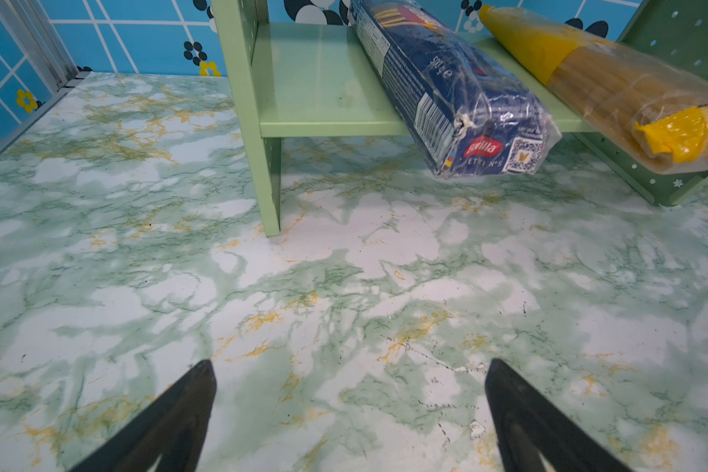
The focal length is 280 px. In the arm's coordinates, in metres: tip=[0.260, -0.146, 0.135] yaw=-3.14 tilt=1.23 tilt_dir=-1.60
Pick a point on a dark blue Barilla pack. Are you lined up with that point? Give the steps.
Dark blue Barilla pack: at (481, 125)
Going straight down, the gripper lands at: (328, 434)
Error right in the picture ≈ 0.066 m
Error up in the picture ≈ 0.100 m
Picture right, in the arm's axes = (cos(yaw), sin(yaw)) = (cos(-3.14), sin(-3.14)) = (-1.000, -0.002)
Picture up, in the arm's axes = (-sin(yaw), cos(yaw)) = (0.002, -1.000)
Move = error right × picture right + error up × picture up = 0.066 × (-1.000, -0.002) + 0.100 × (0.002, -1.000) = (-0.066, -0.100) m
Goal = tip + move = (0.260, -0.146) + (-0.066, -0.100) = (0.194, -0.246) m
Length of the move = √((-0.066)² + (-0.100)²) = 0.120 m
Lined up (within 0.02 m)? 0.120 ≥ 0.02, so no
